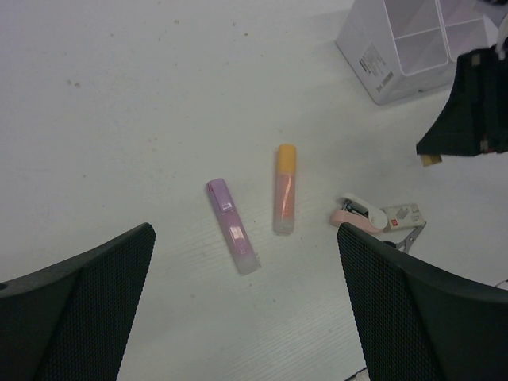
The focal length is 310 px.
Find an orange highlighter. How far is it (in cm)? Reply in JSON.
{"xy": [286, 158], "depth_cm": 40.2}
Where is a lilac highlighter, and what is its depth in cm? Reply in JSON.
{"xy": [233, 230], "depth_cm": 36.5}
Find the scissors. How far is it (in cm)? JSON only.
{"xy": [406, 244], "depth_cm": 40.9}
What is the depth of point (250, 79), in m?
0.46
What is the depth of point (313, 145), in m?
0.44
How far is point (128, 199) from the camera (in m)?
0.36
